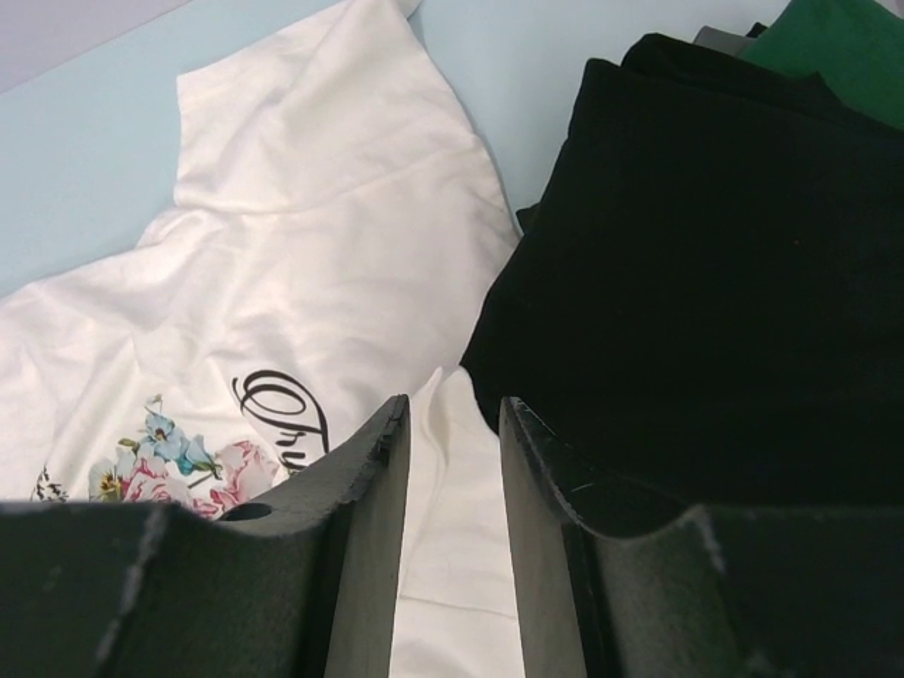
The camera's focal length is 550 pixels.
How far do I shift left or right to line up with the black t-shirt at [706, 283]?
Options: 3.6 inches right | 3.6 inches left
3.6 inches right
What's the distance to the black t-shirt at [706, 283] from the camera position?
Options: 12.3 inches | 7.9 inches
7.9 inches
